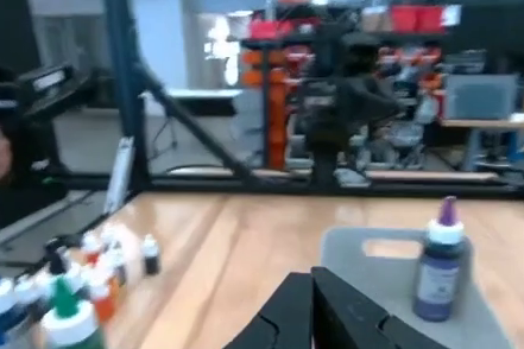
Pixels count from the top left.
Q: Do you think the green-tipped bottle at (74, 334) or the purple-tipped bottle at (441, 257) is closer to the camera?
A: Between the green-tipped bottle at (74, 334) and the purple-tipped bottle at (441, 257), the one closer to the camera is the green-tipped bottle.
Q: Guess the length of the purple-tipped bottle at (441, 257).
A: At its longest, the purple-tipped bottle at (441, 257) measures roughly 0.119 metres.
